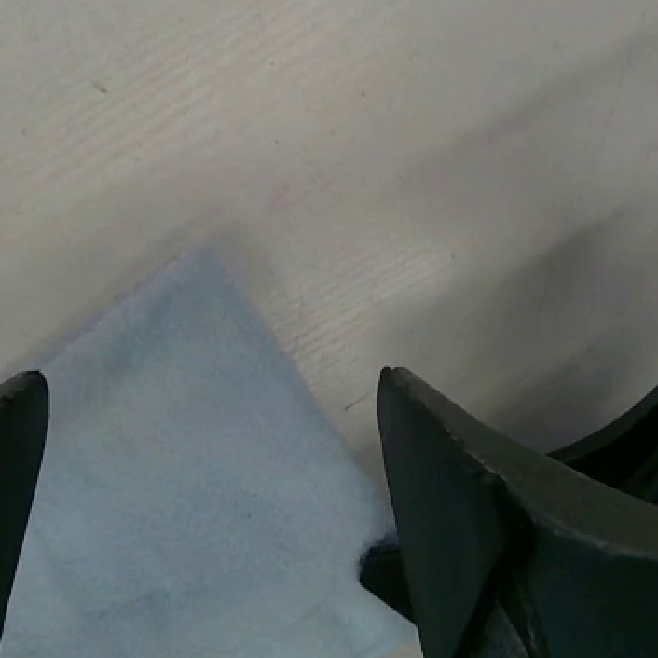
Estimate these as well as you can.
I need to know whether the light blue towel at (x=207, y=517) is less than 30 centimetres from the hand's fingertips. -> Yes
